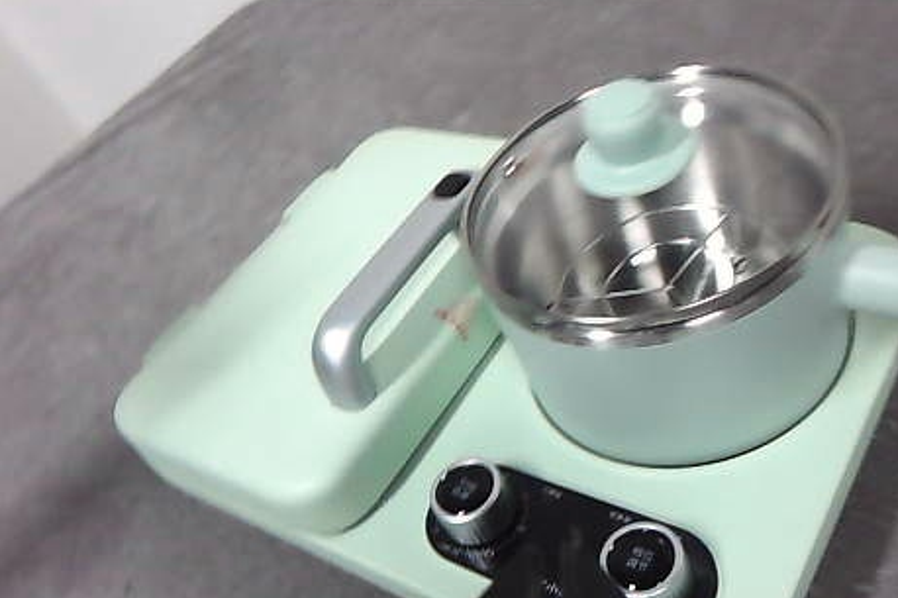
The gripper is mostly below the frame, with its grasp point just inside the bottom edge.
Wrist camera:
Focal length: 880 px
- how much further forward from the jaw tips to the steamer located at 691,369
A) 20.1 cm
B) 5.8 cm
C) 10.8 cm
- A
- Is the gripper to the left of the steamer located at 691,369 in the image?
A) Yes
B) No
- A
